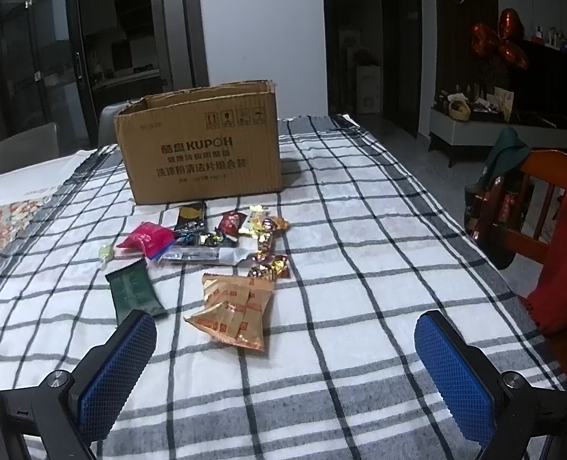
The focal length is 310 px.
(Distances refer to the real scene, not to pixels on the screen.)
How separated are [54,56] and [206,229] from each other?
6.025ft

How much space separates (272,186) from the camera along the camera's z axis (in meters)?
0.465

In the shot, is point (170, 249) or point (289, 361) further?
point (170, 249)

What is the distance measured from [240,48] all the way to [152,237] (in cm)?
133.7

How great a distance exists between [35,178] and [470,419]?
0.999 metres

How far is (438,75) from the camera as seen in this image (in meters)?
2.157

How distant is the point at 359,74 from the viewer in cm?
323.7

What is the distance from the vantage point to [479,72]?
81.17 inches

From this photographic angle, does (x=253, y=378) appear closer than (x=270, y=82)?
Yes

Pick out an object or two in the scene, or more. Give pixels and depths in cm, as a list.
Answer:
- pink packet [145,238]: 34.9 cm
- open cardboard box [202,145]: 41.8 cm
- dark green packet [134,290]: 30.2 cm
- gold packet [236,311]: 24.3 cm
- long silver bar [200,256]: 34.1 cm

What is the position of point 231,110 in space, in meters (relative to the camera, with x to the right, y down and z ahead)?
(-0.069, -0.157, 0.392)

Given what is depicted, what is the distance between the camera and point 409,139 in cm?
273.7

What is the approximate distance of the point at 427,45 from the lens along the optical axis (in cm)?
217.8

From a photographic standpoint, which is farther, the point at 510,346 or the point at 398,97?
the point at 398,97

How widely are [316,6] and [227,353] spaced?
1.565 m

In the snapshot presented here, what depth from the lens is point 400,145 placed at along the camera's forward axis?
2.622 m

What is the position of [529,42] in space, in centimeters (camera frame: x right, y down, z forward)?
(221.3, -165.7, 177.4)

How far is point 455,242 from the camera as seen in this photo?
1.117ft
